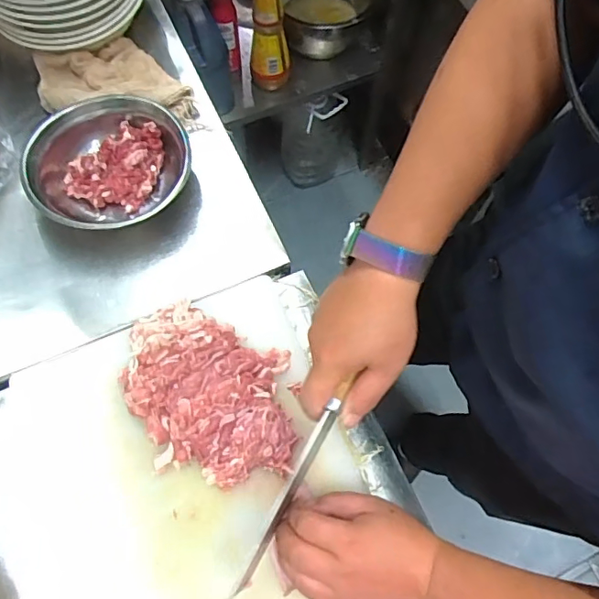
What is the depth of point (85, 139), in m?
0.552
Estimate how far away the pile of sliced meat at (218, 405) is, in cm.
49.6
